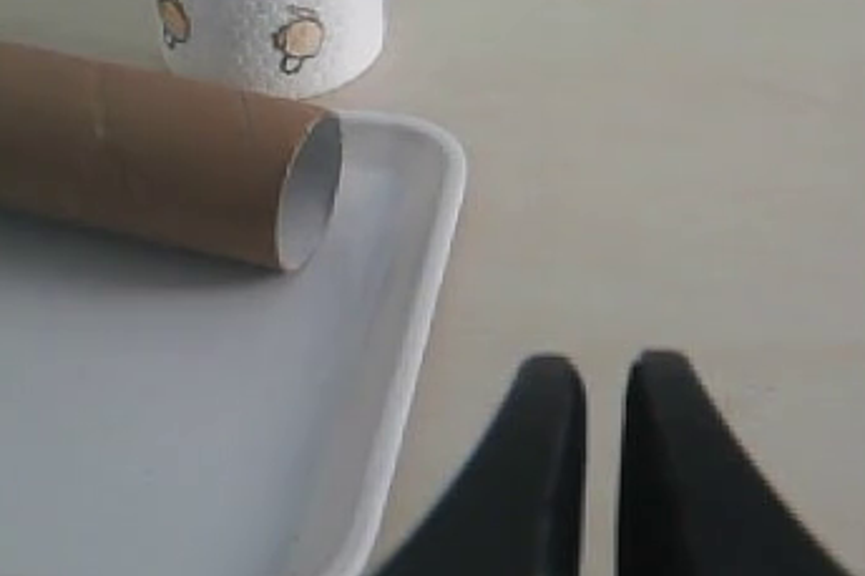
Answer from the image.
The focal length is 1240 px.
From the camera's view, which way should the gripper move to reach the tube: right or left?
A: right
B: left
B
Would a small leftward step of the gripper, as seen by the wrist camera, shrink its side-to-side gap to the tube?
A: yes
B: no
A
